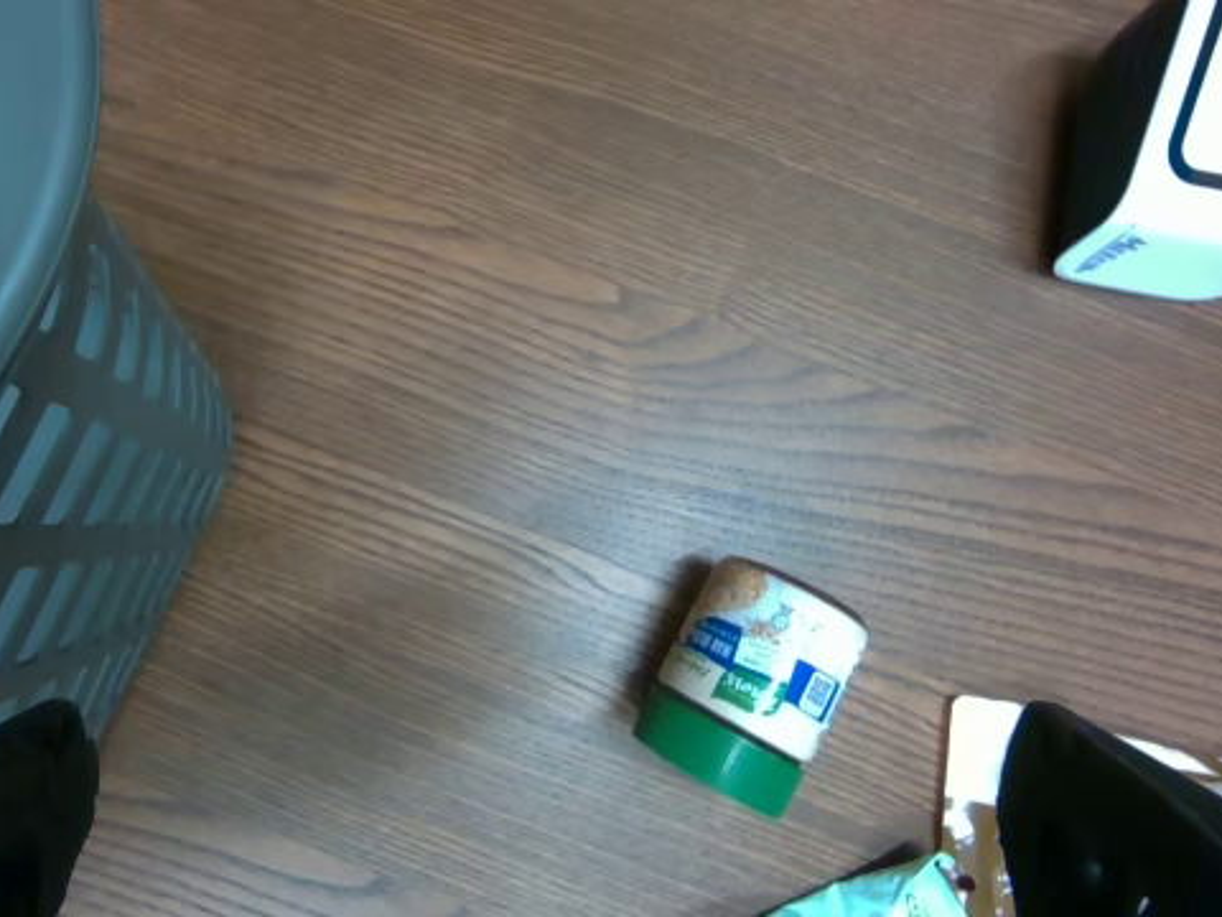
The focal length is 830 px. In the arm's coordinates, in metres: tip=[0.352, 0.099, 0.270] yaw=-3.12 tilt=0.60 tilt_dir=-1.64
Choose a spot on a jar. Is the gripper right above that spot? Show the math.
Jar: at (747, 689)
Where the gripper would land: (466, 621)
Error right in the image ≈ 0.104 m
Error up in the image ≈ -0.021 m
Image right, in the arm's axes = (cos(yaw), sin(yaw)) = (cos(-3.12), sin(-3.12)) = (-1.000, -0.022)
Image up, in the arm's axes = (-sin(yaw), cos(yaw)) = (0.022, -1.000)
Move = error right × image right + error up × image up = 0.104 × (-1.000, -0.022) + (-0.021) × (0.022, -1.000) = (-0.104, 0.019) m
Target = tip + move = (0.352, 0.099) + (-0.104, 0.019) = (0.248, 0.118) m
Distance to move = √((-0.104)² + 0.019²) = 0.106 m
Lined up (within 0.02 m)? 0.106 ≥ 0.02, so no
